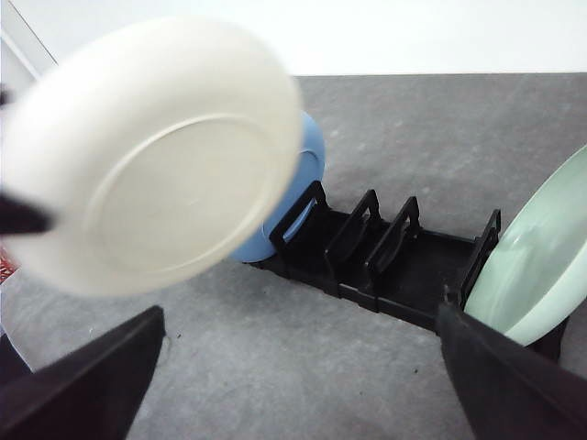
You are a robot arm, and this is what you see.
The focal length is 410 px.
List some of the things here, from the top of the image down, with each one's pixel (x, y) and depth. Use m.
blue plate: [311, 164], 0.513 m
black dish rack: [399, 268], 0.477 m
light green plate: [536, 275], 0.381 m

